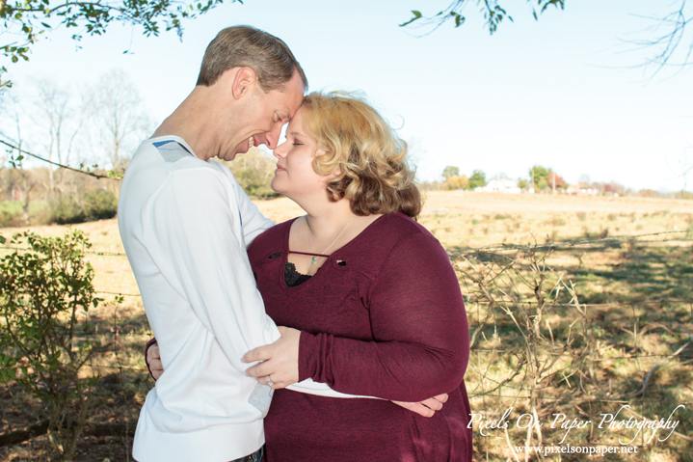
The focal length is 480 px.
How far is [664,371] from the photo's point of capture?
16.5 feet

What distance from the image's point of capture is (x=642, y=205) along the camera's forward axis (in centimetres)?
3259

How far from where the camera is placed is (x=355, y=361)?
1.38 metres

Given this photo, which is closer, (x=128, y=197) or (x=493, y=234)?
(x=128, y=197)

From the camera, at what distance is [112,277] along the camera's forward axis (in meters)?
12.5

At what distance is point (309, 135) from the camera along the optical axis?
5.83 feet

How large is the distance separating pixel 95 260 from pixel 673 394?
15389mm

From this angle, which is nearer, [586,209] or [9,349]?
[9,349]

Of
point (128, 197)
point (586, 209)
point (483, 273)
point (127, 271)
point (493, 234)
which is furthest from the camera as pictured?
point (586, 209)

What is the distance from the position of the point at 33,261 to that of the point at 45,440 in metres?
1.23

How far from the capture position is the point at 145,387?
4.84 metres

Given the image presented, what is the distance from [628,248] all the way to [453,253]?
13.3 metres

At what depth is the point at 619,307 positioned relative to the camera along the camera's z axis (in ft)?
25.3

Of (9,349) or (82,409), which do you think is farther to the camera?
(9,349)

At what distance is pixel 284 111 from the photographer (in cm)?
178

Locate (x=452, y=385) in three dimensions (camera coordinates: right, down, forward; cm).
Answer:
(34, 49, 152)

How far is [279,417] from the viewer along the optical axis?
5.37 feet

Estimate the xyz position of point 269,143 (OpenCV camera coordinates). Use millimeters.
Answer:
(-300, -341, 1861)

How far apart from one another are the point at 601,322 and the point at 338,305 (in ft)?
21.2

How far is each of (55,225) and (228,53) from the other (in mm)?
34747

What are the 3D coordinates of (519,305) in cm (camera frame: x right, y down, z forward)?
(100, 43, 279)

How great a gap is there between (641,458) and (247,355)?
378 cm

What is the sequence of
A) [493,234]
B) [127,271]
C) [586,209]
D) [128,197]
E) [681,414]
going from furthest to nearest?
[586,209] → [493,234] → [127,271] → [681,414] → [128,197]
